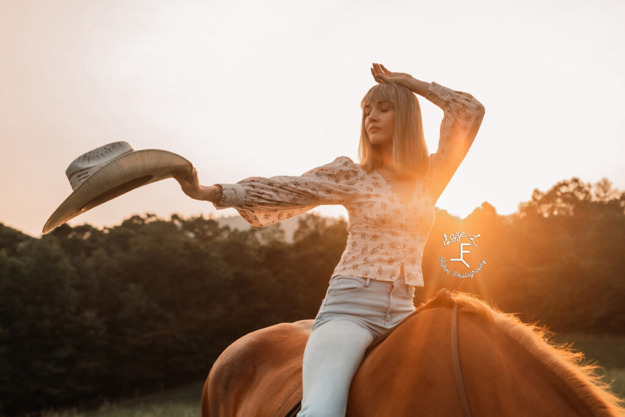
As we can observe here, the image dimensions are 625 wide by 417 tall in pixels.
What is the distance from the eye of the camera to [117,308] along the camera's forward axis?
133 ft

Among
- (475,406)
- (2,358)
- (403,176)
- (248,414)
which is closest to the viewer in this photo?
(475,406)

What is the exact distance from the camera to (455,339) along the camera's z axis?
6.91ft

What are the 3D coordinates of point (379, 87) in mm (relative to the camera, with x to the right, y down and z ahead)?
(410, -741, 2916)

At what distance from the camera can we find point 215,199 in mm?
2387

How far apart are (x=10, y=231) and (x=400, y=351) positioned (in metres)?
45.3

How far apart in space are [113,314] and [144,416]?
19.2 m

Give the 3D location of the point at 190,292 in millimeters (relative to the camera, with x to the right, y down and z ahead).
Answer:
(-11265, 7753, 43750)

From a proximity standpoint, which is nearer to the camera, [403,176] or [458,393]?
[458,393]

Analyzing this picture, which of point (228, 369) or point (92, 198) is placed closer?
point (92, 198)

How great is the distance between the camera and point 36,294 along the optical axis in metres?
35.4

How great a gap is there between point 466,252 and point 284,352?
1835mm

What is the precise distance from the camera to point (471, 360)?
6.66ft

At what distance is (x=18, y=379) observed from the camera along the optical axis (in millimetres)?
33656

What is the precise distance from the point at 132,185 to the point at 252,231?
47147mm

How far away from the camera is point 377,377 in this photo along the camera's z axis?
2.21 meters

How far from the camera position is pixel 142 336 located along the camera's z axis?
129ft

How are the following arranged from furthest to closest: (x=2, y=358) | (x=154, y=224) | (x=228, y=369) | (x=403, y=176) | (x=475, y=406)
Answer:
1. (x=154, y=224)
2. (x=2, y=358)
3. (x=228, y=369)
4. (x=403, y=176)
5. (x=475, y=406)

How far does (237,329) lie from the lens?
44.3 meters

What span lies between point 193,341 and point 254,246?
1110cm

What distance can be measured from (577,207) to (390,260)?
163ft

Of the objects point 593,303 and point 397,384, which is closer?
point 397,384

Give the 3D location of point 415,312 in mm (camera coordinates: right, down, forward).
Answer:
(513, 517, 2369)
